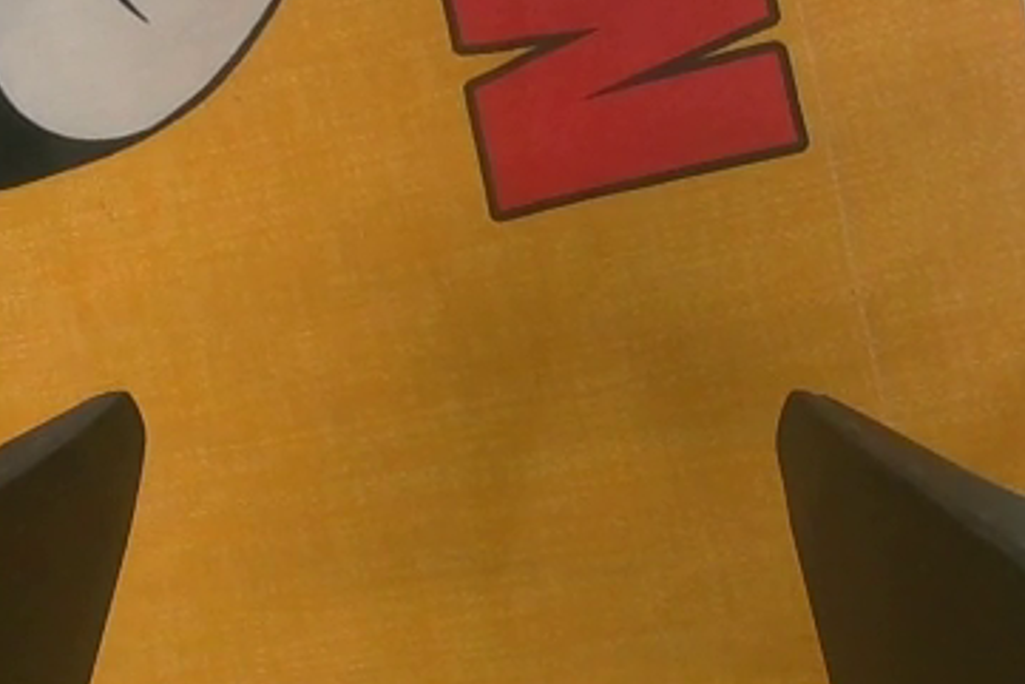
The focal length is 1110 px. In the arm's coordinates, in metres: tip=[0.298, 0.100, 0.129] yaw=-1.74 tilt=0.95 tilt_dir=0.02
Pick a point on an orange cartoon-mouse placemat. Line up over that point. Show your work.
Orange cartoon-mouse placemat: pixel (421, 38)
Spot straight below the gripper: (583, 379)
Gap right in the image ≈ -0.038 m
Gap up in the image ≈ 0.083 m
Image right, in the arm's axes = (cos(yaw), sin(yaw)) = (cos(-1.74), sin(-1.74)) = (-0.168, -0.986)
Image up, in the arm's axes = (-sin(yaw), cos(yaw)) = (0.986, -0.168)
Move = gap right × image right + gap up × image up = -0.038 × (-0.168, -0.986) + 0.083 × (0.986, -0.168) = (0.088, 0.024) m
Target = tip + move = (0.298, 0.100) + (0.088, 0.024) = (0.386, 0.124) m
Length of the move = √(0.088² + 0.024²) = 0.091 m
Lined up to begin with (within 0.02 m)? 0.091 ≥ 0.02, so no
